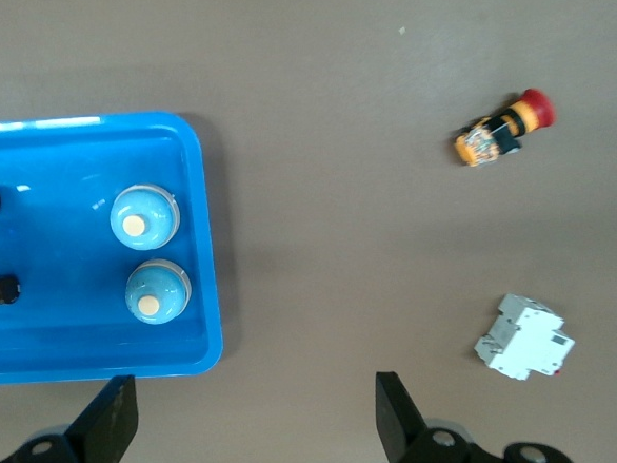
In the wrist camera image, what side-to-side and up-down translation aligns the tool tip with the blue tray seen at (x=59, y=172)?
Answer:
left by 20.3 centimetres / up by 9.1 centimetres
Checking alignment with the white breaker: does the arm go left or right?
Answer:
right
Along the approach vector, what's the offset from the TCP to the blue tray?
Answer:
24.3 centimetres
what's the forward distance to the white breaker from the fingertips along the tool axis
Answer:
23.2 centimetres
